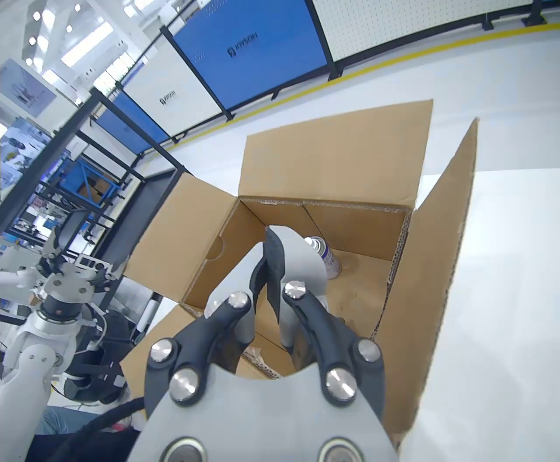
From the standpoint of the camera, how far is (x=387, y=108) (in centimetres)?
25.5

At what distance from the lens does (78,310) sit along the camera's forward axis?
1.179 ft

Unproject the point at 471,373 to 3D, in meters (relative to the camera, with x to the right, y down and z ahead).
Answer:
(0.256, 0.178, 0.255)

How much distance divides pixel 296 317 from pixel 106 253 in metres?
1.018

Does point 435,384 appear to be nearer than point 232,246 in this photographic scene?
Yes

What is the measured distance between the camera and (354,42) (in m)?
1.713

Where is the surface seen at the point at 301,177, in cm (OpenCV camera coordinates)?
(4.2, -8.7, 33.3)

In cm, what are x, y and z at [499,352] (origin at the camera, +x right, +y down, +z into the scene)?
(29.0, 15.1, 24.9)

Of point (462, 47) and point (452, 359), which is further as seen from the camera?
point (462, 47)

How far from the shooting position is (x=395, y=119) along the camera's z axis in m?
0.249

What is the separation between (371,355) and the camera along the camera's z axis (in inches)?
2.59

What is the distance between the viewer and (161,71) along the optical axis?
2489 millimetres

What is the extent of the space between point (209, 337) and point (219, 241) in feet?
1.144

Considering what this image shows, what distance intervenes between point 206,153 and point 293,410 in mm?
2992

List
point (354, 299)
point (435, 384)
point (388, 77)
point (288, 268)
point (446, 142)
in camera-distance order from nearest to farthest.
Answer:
point (288, 268) → point (435, 384) → point (354, 299) → point (446, 142) → point (388, 77)

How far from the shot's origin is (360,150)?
0.275m

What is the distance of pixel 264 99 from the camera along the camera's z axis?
2.595 metres

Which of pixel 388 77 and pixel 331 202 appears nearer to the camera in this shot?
pixel 331 202

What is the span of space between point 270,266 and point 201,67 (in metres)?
3.073

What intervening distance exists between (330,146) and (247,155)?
182mm

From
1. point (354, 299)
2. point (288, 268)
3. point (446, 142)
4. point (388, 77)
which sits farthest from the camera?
point (388, 77)

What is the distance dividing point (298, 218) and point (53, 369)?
506mm

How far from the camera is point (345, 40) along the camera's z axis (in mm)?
1725
